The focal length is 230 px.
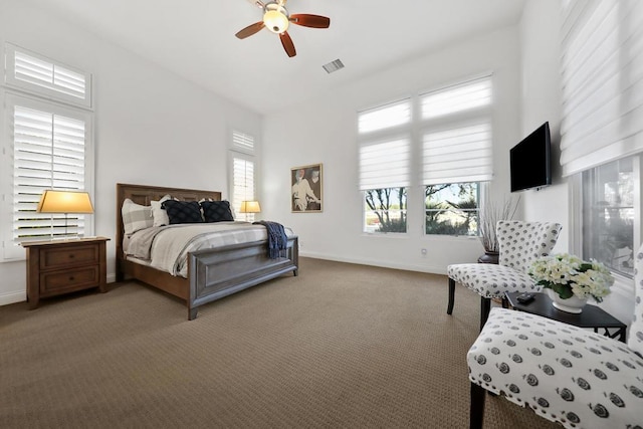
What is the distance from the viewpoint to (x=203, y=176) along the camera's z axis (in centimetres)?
442

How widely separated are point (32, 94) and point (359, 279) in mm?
4477

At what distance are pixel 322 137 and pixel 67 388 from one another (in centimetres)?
449

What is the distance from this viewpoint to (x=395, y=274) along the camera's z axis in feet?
11.5

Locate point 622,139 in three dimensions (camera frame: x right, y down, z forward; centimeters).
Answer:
(156, -39, 120)

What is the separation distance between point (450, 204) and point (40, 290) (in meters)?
5.03

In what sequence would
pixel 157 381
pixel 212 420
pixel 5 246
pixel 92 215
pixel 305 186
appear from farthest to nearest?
pixel 305 186
pixel 92 215
pixel 5 246
pixel 157 381
pixel 212 420

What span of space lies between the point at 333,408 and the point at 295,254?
94.2 inches

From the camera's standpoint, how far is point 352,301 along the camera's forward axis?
2.52 meters

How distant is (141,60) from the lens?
3.58 m

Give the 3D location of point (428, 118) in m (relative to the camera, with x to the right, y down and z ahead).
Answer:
(1.66, -1.50, 3.60)

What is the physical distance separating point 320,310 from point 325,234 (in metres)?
2.47

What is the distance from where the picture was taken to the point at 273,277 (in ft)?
10.3

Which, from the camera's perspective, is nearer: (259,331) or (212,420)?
(212,420)

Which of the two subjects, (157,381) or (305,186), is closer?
(157,381)

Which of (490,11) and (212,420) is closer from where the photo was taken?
(212,420)

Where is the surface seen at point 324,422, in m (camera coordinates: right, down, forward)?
(0.01, 0.98, 1.09)

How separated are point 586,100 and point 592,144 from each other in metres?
0.31

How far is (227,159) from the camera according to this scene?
4.84m

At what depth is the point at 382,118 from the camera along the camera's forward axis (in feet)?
13.3

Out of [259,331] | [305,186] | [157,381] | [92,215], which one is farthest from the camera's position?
[305,186]

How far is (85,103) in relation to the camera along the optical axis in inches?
118

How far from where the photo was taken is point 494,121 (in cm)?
315
